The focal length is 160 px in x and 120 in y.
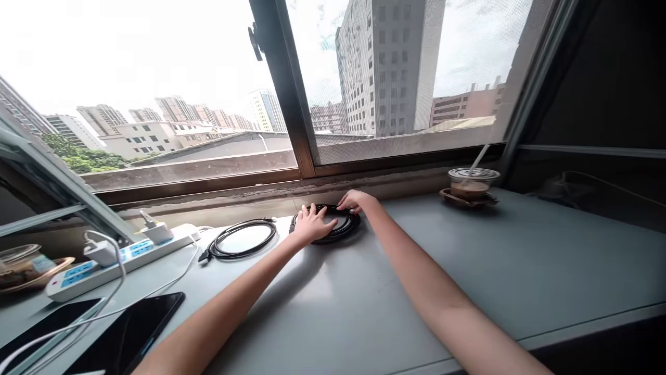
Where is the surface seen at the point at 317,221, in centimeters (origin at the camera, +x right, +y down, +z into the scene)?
(-3.3, 9.6, 35.9)

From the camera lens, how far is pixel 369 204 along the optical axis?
0.316 meters

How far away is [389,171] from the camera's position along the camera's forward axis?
0.540 m

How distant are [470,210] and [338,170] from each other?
39.7cm

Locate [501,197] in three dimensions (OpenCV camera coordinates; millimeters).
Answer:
(501, 37, 484)

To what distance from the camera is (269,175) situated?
61.2cm

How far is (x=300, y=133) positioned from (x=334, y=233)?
0.354m

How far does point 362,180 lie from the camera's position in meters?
0.532

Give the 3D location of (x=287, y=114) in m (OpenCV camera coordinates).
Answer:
(-0.115, -0.248, 0.417)

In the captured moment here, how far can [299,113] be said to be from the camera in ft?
1.386

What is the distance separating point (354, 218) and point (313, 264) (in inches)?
6.16

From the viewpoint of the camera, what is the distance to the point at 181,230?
1.447ft

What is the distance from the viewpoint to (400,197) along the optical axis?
0.559 m

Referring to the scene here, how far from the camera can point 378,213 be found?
29.6 cm

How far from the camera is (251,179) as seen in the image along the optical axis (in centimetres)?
60.8
